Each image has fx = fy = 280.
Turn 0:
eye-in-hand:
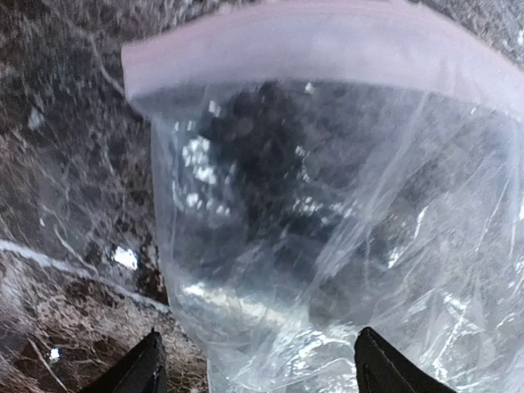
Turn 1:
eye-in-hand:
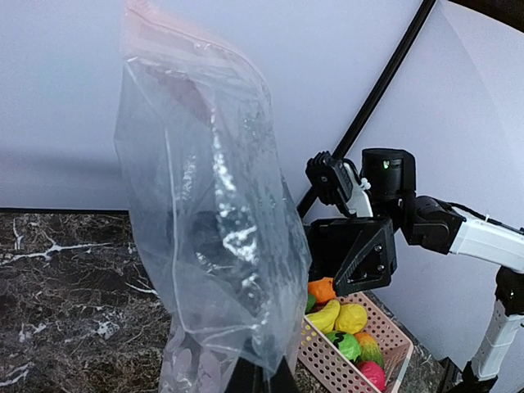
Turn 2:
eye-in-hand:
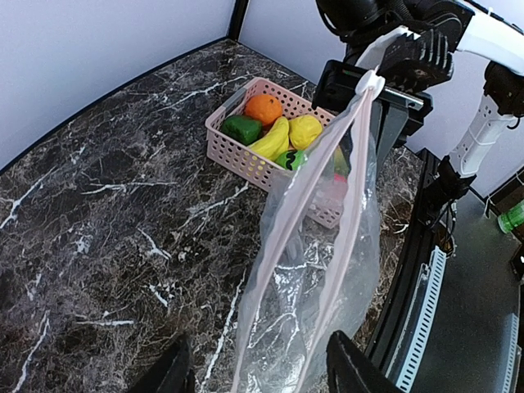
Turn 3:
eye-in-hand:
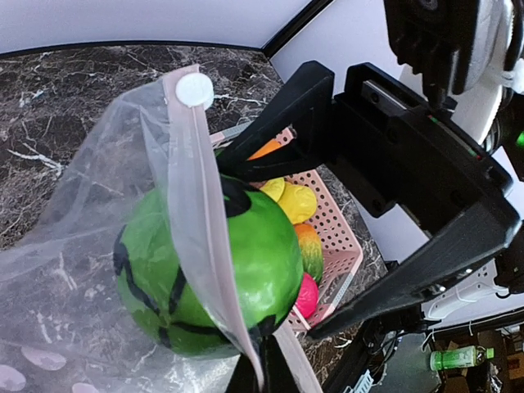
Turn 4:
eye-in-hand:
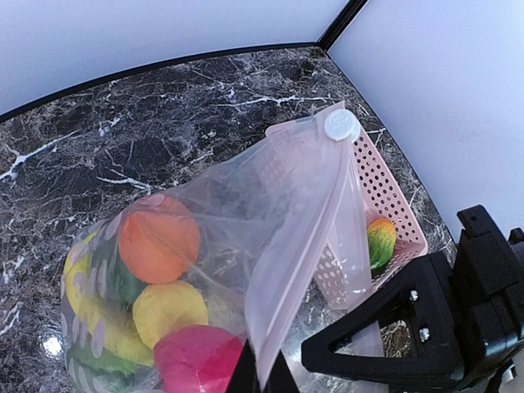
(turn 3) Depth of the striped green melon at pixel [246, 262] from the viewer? 10.1 centimeters
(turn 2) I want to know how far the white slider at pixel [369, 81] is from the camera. 13.1 centimeters
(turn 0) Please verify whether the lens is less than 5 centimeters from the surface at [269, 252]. no
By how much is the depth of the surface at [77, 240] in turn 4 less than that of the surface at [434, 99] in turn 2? 34.0 centimeters
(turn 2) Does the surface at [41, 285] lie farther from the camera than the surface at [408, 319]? no
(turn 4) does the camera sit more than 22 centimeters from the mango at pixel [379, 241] yes
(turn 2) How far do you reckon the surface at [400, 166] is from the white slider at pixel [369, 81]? 61.3 centimeters
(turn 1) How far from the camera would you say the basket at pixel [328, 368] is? 39.3 centimeters
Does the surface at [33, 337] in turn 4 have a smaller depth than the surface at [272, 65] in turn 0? no
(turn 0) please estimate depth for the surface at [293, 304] 12.0 centimeters
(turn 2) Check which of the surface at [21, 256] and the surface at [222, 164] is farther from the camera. the surface at [222, 164]
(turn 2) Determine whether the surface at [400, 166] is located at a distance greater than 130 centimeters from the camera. no
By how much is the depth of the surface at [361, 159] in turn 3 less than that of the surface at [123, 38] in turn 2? 35.4 centimeters
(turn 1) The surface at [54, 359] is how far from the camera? 24.1 centimeters
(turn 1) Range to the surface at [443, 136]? 69.2 centimeters
